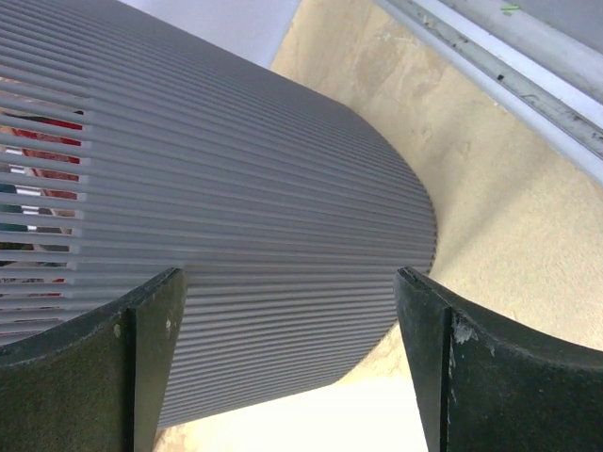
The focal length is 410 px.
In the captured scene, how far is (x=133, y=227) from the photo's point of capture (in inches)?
5.44

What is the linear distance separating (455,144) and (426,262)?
7.3 cm

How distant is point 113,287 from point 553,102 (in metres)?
0.22

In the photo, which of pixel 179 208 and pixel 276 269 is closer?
pixel 179 208

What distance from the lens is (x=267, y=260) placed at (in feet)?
0.54

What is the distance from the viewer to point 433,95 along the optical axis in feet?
0.86

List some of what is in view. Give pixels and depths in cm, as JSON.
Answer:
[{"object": "metal rail", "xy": [545, 85], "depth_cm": 21.2}]

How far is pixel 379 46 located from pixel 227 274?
23.3cm

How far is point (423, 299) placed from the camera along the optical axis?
0.12 meters

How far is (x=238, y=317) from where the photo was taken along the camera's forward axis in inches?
6.48

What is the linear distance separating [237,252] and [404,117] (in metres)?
0.18

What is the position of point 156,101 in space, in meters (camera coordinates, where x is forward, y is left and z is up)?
(0.152, 0.054, 0.047)

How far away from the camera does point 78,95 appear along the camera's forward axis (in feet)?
0.45

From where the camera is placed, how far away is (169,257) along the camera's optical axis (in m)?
0.14

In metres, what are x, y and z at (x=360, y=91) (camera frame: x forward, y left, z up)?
(0.320, -0.046, 0.105)

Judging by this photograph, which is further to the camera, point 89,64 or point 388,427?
point 388,427

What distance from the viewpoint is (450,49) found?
25.6cm
